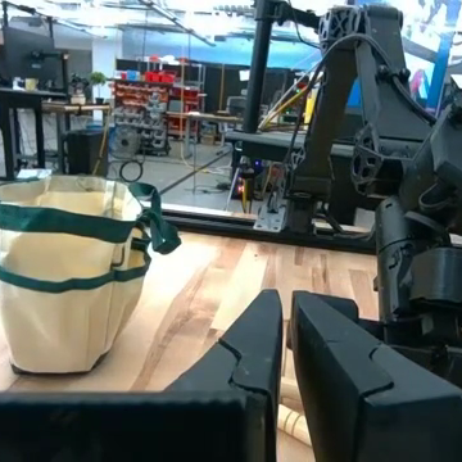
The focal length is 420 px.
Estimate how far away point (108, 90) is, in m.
4.27
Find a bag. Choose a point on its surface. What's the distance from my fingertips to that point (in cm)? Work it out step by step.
Where the fingertips would meet: pixel (287, 307), depth ≈ 11.0 cm
Bag: pixel (60, 236), depth ≈ 32.4 cm
Ahead = object depth - fingertip depth = 32.4 - 11.0 = 21.4 cm
Right of the fingertips ≈ -15.7 cm
Down from the fingertips ≈ -1.8 cm
Distance = √(ahead² + right² + down²) = √(21.4² + (-15.7)² + (-1.8)²) = 26.6 cm
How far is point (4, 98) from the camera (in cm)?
343.8
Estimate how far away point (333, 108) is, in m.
0.61
